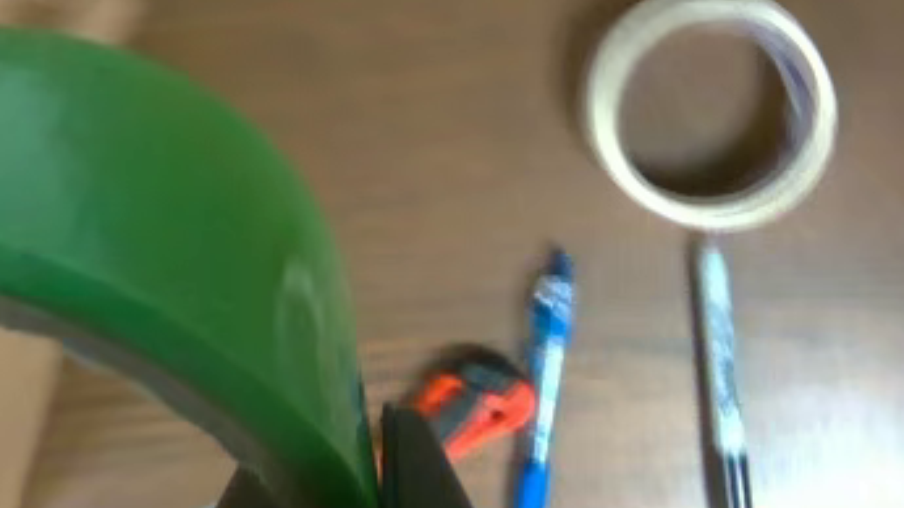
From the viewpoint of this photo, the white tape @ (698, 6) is 0.336 m away.
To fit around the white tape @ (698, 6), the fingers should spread 0.098 m.
